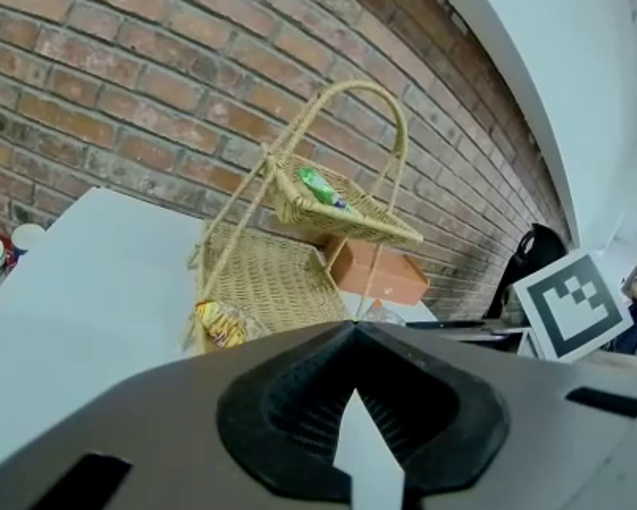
What depth does the camera see the basket at (268, 273) at?
About 415 mm.
I'm wondering how far the spot at pixel (211, 37) is from the spot at pixel (411, 16).
About 414 mm.
So which is further, the spot at pixel (452, 227) or the spot at pixel (211, 37)?
The spot at pixel (452, 227).
Say how far the spot at pixel (466, 102) is from the basket at (268, 273).
About 665 mm.
Estimate the extra distance from the camera to the spot at pixel (466, 102) compared with the spot at pixel (411, 16).
About 165 mm.
